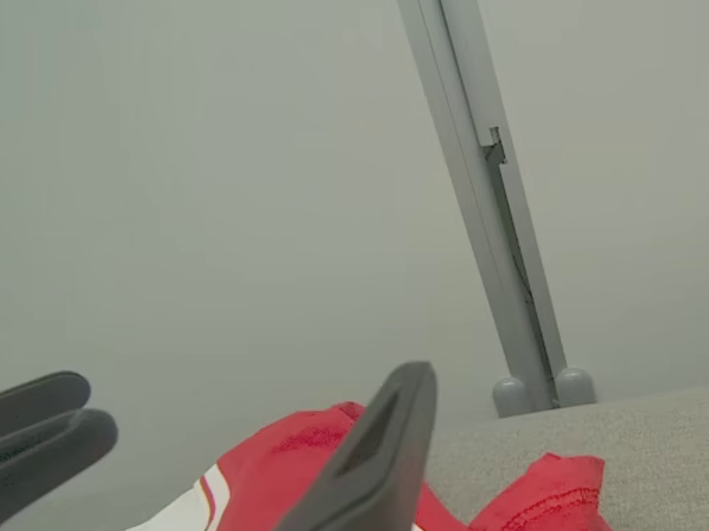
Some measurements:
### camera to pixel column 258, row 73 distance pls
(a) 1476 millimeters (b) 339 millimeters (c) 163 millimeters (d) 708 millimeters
d

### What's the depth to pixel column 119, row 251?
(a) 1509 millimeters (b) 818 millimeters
b

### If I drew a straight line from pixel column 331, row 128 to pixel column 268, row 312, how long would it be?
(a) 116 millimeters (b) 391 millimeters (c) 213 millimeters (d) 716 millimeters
c

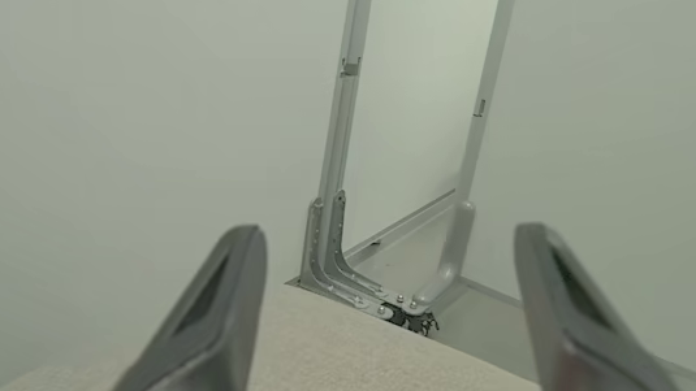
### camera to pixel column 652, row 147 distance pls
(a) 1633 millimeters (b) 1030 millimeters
b

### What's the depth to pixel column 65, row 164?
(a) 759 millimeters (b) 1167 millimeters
a

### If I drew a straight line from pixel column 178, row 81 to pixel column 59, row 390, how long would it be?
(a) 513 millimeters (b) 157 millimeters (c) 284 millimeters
a

